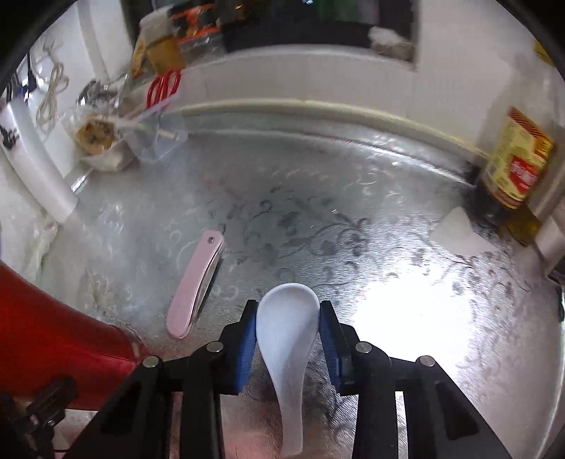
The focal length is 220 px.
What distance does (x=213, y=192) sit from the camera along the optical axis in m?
0.230

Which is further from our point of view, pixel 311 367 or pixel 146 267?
pixel 146 267

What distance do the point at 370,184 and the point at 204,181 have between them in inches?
7.61

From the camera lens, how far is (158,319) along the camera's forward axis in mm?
157

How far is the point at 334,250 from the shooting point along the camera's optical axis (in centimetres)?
17.6

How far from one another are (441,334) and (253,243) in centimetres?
17.7

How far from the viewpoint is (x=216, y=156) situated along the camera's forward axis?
10.66 inches

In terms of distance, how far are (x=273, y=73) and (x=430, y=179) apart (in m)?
0.244

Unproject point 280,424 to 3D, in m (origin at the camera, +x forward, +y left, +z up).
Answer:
(0.109, 0.004, -0.118)

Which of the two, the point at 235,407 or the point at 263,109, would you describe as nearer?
the point at 235,407

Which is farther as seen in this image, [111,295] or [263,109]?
[263,109]

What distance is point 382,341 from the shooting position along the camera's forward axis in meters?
0.132

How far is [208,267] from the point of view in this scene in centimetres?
17.6

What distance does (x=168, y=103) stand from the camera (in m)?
0.245

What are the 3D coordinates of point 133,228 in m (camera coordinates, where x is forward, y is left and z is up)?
(0.219, 0.188, 0.024)

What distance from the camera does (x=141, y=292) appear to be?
0.172 m

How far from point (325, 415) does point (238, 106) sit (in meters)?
0.371
